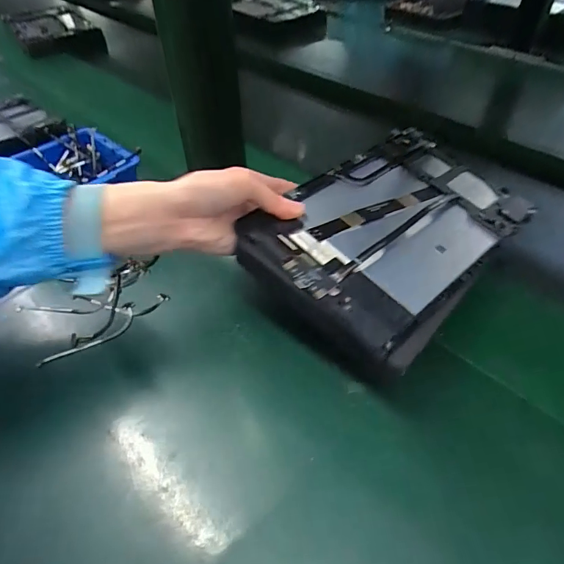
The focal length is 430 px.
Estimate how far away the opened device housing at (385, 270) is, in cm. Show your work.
Edges: (436, 145), (294, 319)
True size ≈ 18.7 cm
Size in pixels = sqrt((436 - 294)^2 + (319 - 145)^2) = 225 px
Depth = focal length * true size / size in pixels = 430 * 18.7 / 225 = 35.7 cm
